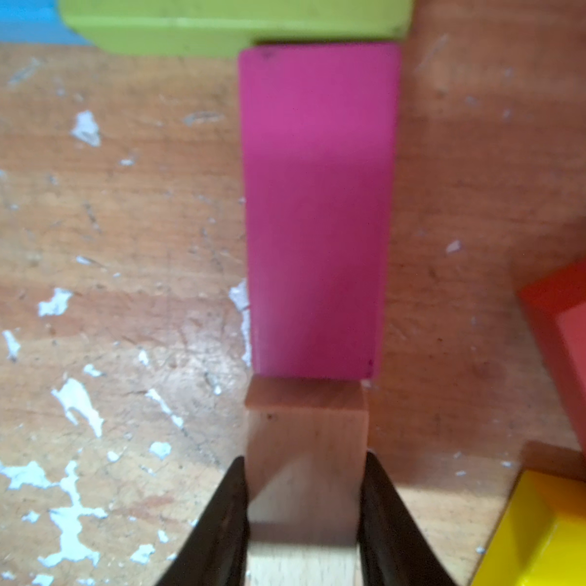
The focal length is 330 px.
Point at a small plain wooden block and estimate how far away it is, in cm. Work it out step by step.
Location: (307, 418)
Edges: (246, 458), (364, 465)
Apparent size = √((364 - 246)² + (465 - 458)²) = 118 px
Actual size ≈ 2.9 cm
Depth = focal length · actual size / apparent size = 330 · 2.9 / 118 = 8.1 cm
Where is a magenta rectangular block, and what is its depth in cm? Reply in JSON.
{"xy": [336, 163], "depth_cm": 6.2}
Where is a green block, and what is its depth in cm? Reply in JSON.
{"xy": [131, 27], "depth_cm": 5.9}
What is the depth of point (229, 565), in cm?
7.0
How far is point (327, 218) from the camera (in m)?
0.064
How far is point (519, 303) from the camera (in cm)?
8.0
